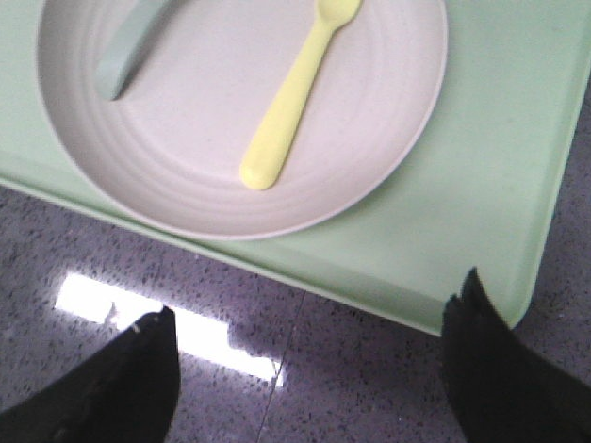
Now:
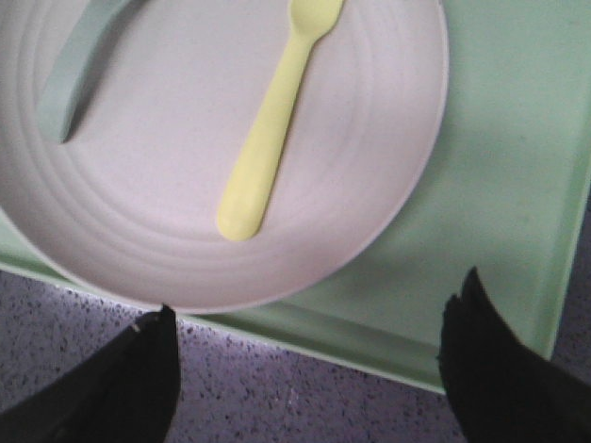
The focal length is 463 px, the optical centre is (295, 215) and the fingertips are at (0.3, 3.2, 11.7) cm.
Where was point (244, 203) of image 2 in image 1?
[264, 159]
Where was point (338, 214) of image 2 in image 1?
[346, 172]
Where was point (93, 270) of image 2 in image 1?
[132, 201]
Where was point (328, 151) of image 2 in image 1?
[341, 120]
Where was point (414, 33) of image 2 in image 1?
[419, 24]
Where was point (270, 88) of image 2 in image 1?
[295, 64]
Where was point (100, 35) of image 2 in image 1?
[153, 17]
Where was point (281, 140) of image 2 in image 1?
[300, 109]
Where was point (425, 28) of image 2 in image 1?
[429, 20]
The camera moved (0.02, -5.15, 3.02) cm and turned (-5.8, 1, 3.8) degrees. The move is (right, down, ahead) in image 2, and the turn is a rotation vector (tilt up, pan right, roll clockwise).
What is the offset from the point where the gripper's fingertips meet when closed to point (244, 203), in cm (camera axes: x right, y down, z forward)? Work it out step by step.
In image 1: (264, 159)
Lens distortion: small
With the camera's turn undone = (264, 159) rotated by (5.8, -1, -3.8) degrees = (250, 113)
Shift in y = 113 - 203 = -90 px
Pixels from centre = 113 - 215 = -102 px
Depth = (focal length * move down - pixels from centre * move ahead) / shift = (463 * (-5.15) - (-102) * 3.02) / (-90) = (-2384.45 - (-308.04)) / (-90) = -2076.41 / (-90) = 23.1 cm
Right of the camera = (x - centre x) * depth / focal length = (244 - 295) * 23.1 / 463 = -2.5 cm
Down from the camera = (y - centre y) * depth / focal length = (203 - 215) * 23.1 / 463 = -0.6 cm
From the fingertips = (right, down, depth) - fingertips = (-2.5, -0.6, 23.1) - (0.3, 3.2, 11.7) = (-2.8, -3.8, 11.4) cm
Between the fingers? no
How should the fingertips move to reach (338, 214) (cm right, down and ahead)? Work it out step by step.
In image 1: (346, 172)
Lens distortion: small
With the camera's turn undone = (346, 172) rotated by (5.8, -1, -3.8) degrees = (334, 121)
Shift in y = 121 - 214 = -93 px
Pixels from centre = 121 - 215 = -94 px
Depth = (focal length * move down - pixels from centre * move ahead) / shift = (463 * (-5.15) - (-94) * 3.02) / (-93) = (-2384.45 - (-283.88)) / (-93) = -2100.57 / (-93) = 22.6 cm
Right of the camera = (x - centre x) * depth / focal length = (338 - 295) * 22.6 / 463 = 2.1 cm
Down from the camera = (y - centre y) * depth / focal length = (214 - 215) * 22.6 / 463 = 0.0 cm
From the fingertips = (right, down, depth) - fingertips = (2.1, 0.0, 22.6) - (0.3, 3.2, 11.7) = (1.8, -3.2, 10.9) cm
Between the fingers? no
